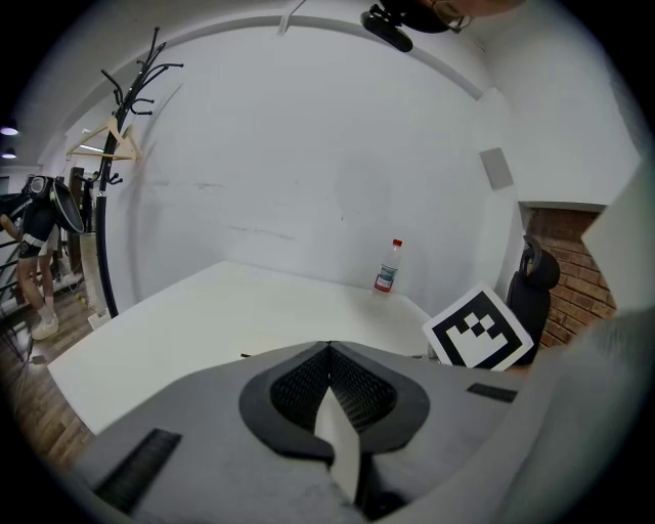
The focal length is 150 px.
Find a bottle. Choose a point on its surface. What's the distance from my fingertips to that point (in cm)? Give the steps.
Where the fingertips would meet: pixel (339, 331), depth: about 11.0 cm
Bottle: pixel (385, 278), depth: about 54.3 cm
Ahead = object depth - fingertip depth = 54.3 - 11.0 = 43.3 cm
Right of the fingertips: about 19.8 cm
Down from the fingertips: about 1.3 cm
Distance = sqrt(ahead^2 + right^2 + down^2) = sqrt(43.3^2 + 19.8^2 + 1.3^2) = 47.6 cm
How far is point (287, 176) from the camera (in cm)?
54.2
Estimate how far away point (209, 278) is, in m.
0.400
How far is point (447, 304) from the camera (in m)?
0.737
